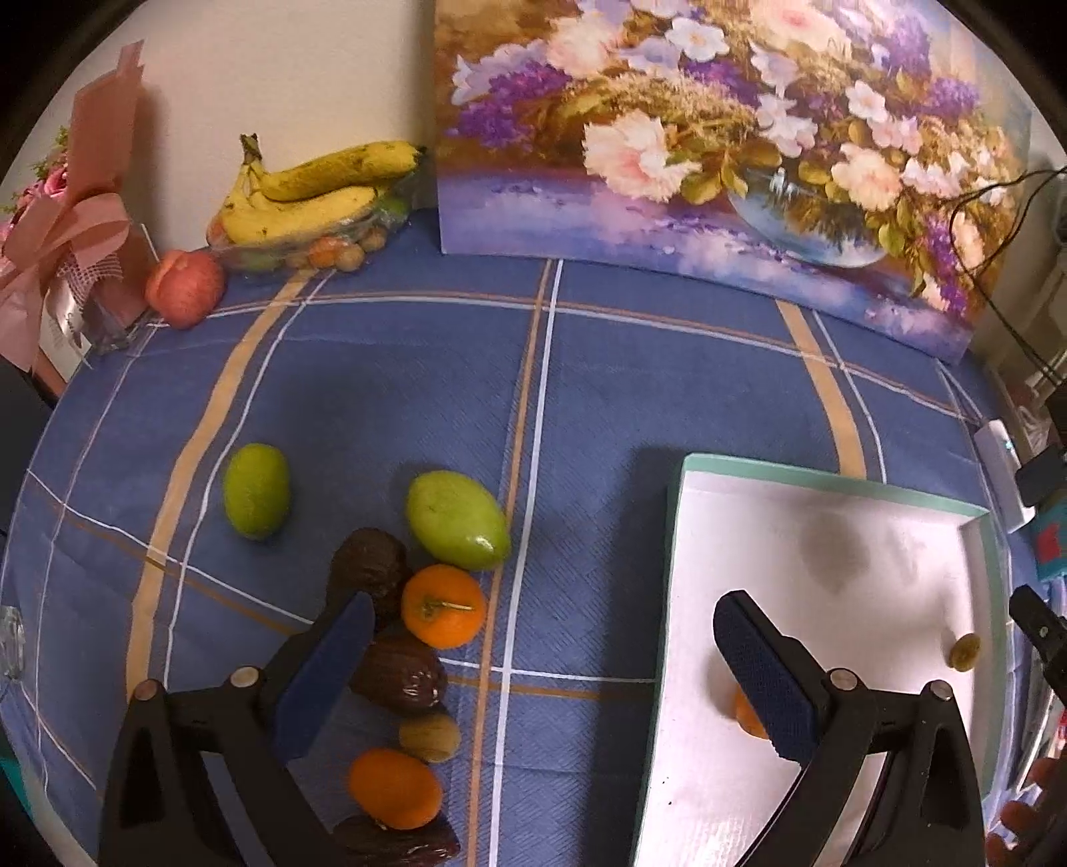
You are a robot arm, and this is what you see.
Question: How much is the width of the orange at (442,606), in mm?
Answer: 35 mm.

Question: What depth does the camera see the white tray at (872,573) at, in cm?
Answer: 18.0 cm.

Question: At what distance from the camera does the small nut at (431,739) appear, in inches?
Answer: 5.2 in.

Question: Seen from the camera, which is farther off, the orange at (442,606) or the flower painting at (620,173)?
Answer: The flower painting.

